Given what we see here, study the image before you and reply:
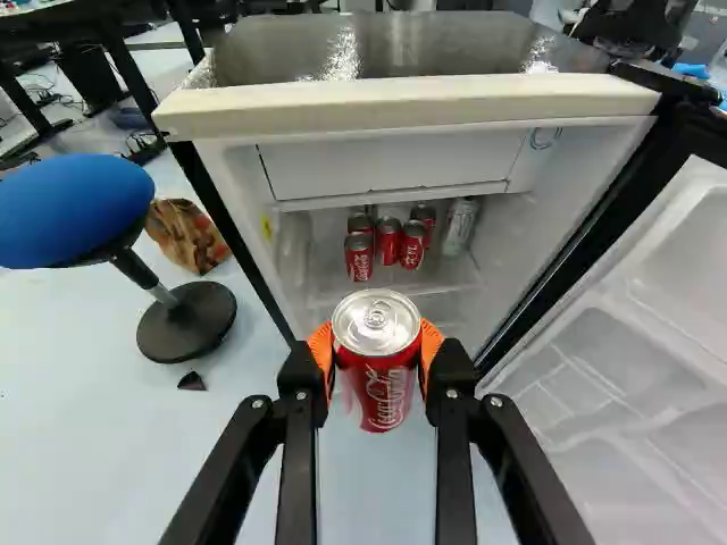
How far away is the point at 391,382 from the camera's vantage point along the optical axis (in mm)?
169

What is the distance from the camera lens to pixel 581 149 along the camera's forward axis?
0.988ft

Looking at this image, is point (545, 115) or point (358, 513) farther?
point (358, 513)

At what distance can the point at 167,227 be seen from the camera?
1045mm

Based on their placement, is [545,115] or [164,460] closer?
[545,115]

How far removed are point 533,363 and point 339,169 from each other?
0.414 m

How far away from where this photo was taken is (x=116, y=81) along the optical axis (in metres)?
2.341

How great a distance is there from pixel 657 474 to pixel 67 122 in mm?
3724

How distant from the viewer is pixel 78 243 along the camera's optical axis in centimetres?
48.5

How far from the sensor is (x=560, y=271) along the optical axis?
391mm

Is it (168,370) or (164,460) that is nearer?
(164,460)

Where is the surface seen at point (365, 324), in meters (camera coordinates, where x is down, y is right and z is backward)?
(0.025, -0.006, -0.167)

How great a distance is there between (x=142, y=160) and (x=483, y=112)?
2.177 metres

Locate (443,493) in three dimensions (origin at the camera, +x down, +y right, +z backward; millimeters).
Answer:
(68, 23, -87)

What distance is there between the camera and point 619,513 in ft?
1.484

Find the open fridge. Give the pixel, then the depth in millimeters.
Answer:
[398, 103], 216 millimeters

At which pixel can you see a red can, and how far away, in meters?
(382, 379), 0.166 meters

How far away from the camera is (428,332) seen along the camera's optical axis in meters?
0.171

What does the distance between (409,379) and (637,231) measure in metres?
0.301
